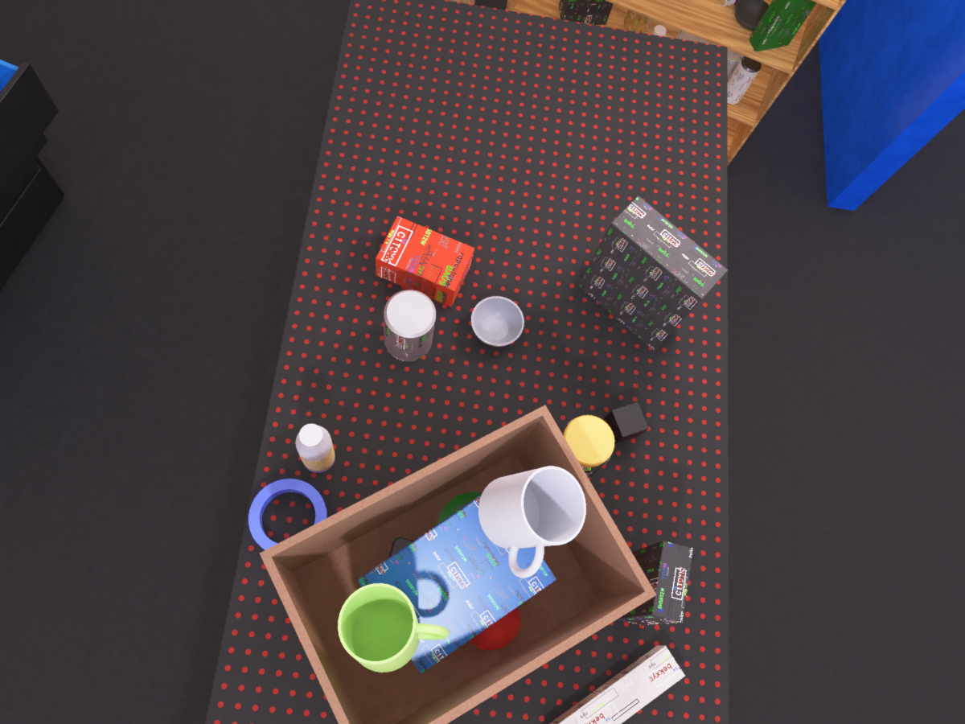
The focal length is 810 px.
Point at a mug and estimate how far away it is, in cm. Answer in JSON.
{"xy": [543, 511], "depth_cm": 101.7}
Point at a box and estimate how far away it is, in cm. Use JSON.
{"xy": [666, 583], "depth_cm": 99.8}
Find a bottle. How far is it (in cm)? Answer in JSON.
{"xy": [315, 448], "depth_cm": 106.3}
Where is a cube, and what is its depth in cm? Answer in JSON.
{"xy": [626, 422], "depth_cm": 119.8}
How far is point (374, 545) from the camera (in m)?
1.138
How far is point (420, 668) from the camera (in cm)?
100.0
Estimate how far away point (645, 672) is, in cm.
108.8
